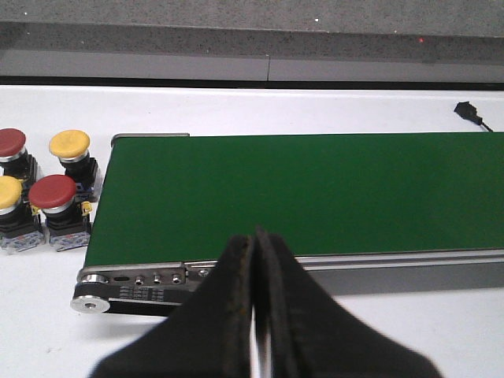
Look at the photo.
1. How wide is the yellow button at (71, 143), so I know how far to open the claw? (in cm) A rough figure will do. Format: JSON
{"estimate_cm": 4}
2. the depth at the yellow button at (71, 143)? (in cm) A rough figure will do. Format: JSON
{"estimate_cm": 38}
